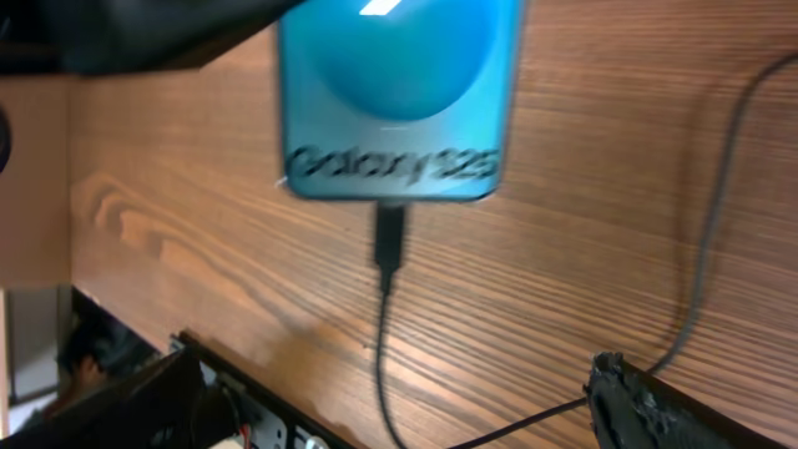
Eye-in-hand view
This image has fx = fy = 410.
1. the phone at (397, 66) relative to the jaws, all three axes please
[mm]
0 mm right / 64 mm up / 51 mm forward
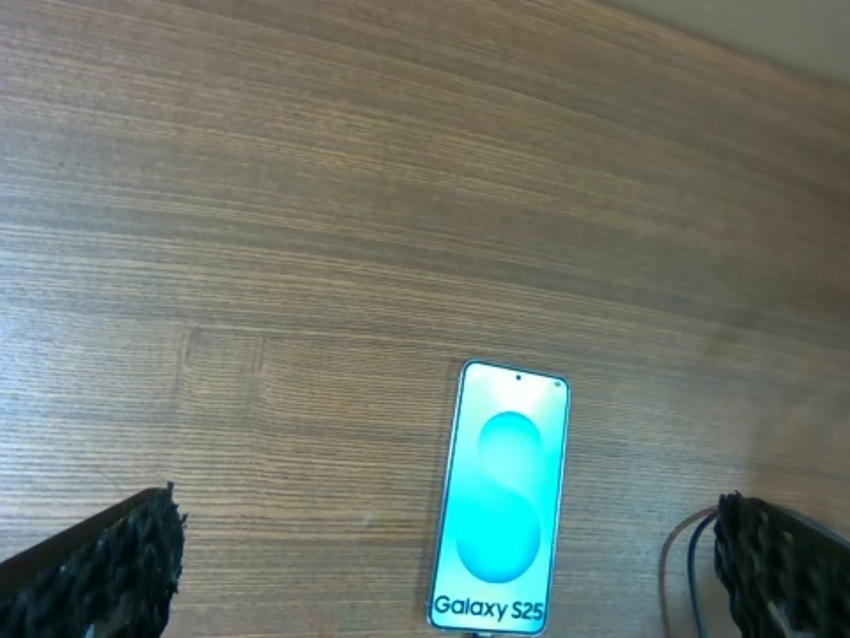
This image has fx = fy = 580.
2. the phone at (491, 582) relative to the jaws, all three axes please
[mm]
18 mm right / 196 mm down / 149 mm forward
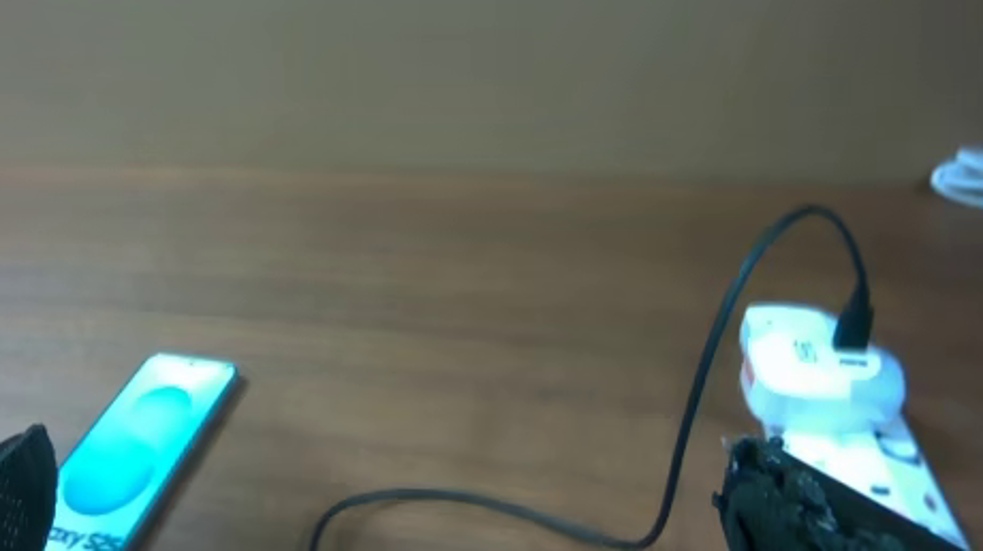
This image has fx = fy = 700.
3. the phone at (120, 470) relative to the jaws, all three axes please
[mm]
152 mm left / 217 mm down / 217 mm forward
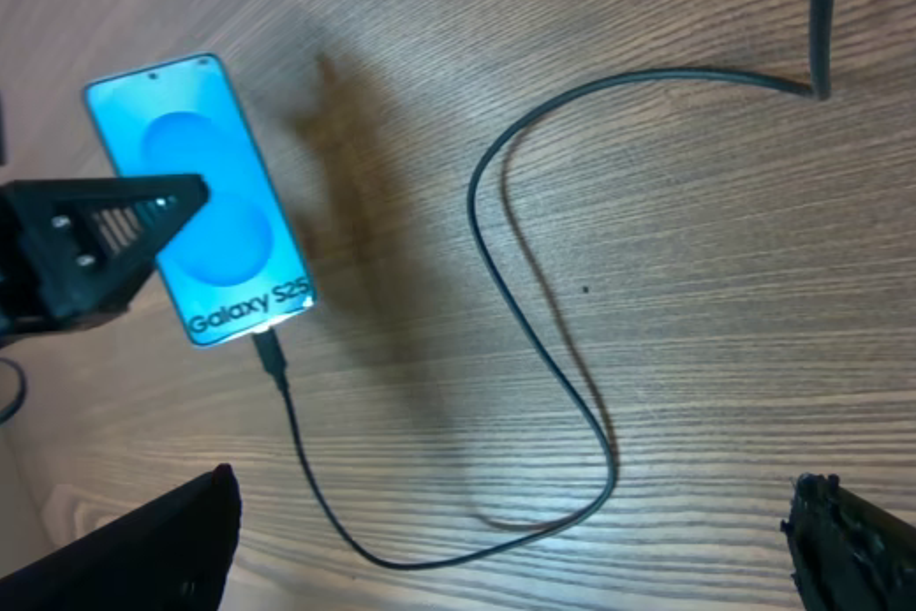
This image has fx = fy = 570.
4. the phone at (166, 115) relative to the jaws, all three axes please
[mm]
180 mm left / 33 mm up / 228 mm forward
